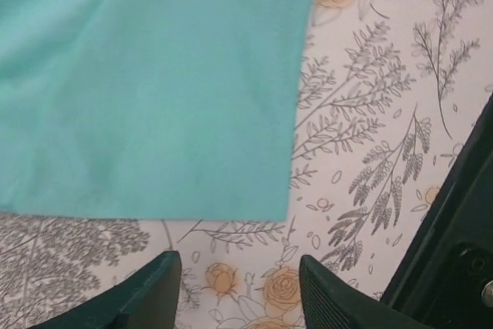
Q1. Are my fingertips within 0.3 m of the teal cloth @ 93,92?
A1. yes

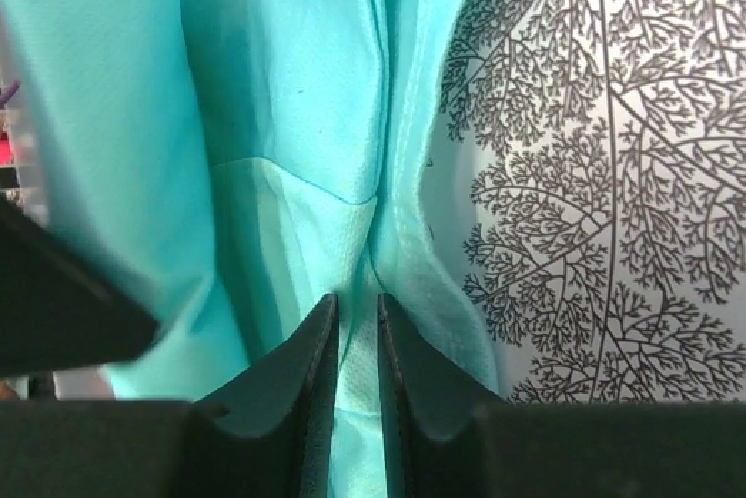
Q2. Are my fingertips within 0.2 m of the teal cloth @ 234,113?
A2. yes

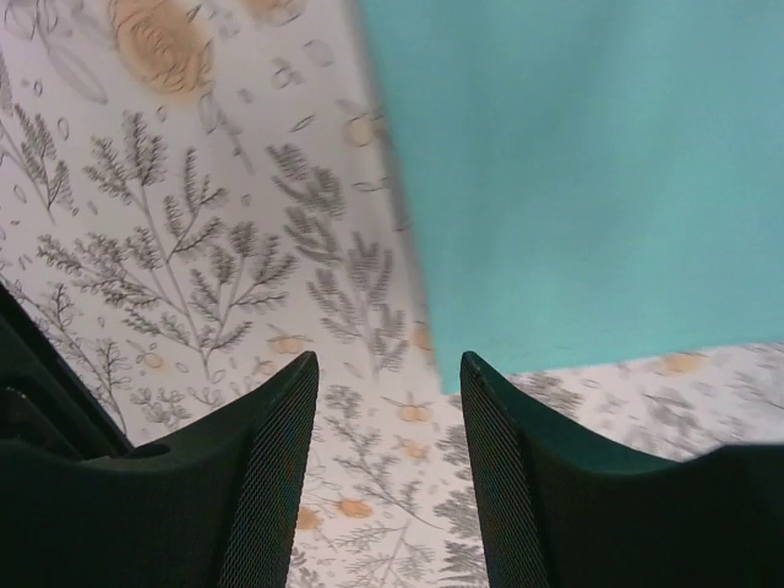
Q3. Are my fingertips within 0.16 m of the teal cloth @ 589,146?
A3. yes

